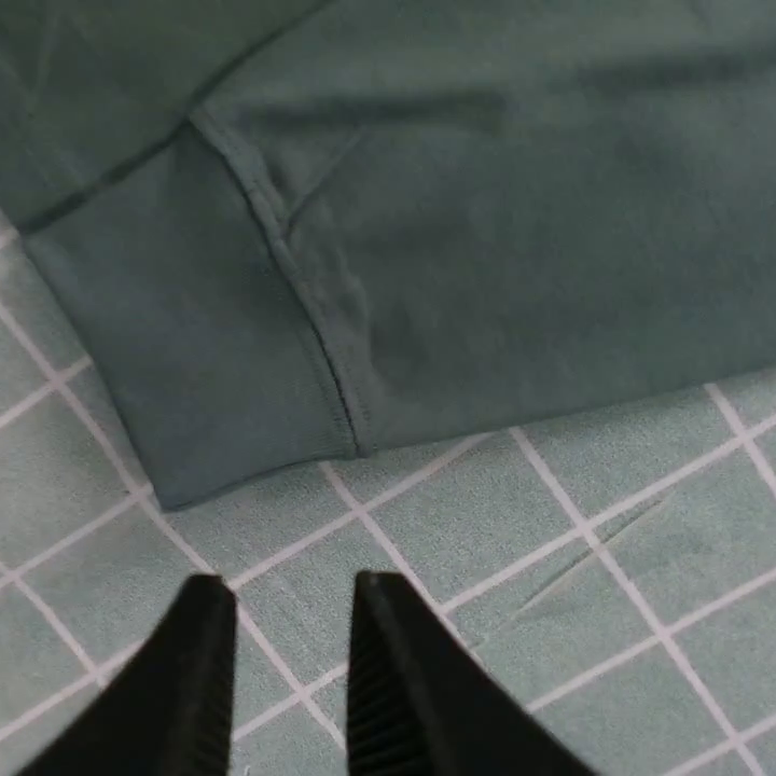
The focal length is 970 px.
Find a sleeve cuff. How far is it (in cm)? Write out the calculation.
Position in the image: (204, 355)
Edge pixels: (115, 185), (268, 472)
Span in pixels = sqrt((268 - 115)^2 + (472 - 185)^2) = 325 px
Actual span ≈ 8.5 cm
Distance from the camera = focal length * actual span / span in pixels = 970 * 8.5 / 325 = 25.4 cm
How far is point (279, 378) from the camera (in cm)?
24.7
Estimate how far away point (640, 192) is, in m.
0.246
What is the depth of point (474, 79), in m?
0.242
